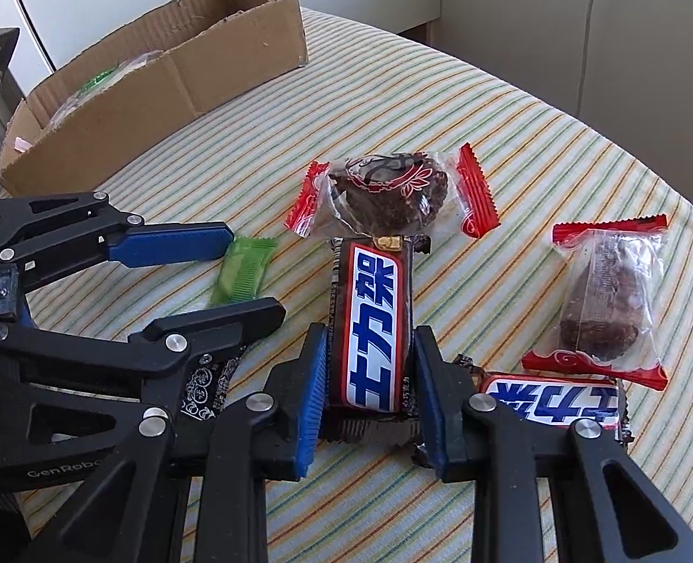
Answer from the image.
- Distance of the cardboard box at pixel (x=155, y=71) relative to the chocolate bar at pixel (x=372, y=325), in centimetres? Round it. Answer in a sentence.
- A straight line from the chocolate bar at pixel (x=372, y=325) to the cardboard box at pixel (x=155, y=71) would be 20 centimetres long.
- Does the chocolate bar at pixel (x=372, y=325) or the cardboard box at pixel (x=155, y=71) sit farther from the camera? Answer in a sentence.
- Comparing how far the chocolate bar at pixel (x=372, y=325) and the cardboard box at pixel (x=155, y=71) are from the camera, the farther is the cardboard box.
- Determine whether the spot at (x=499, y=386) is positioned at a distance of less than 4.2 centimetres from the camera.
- No
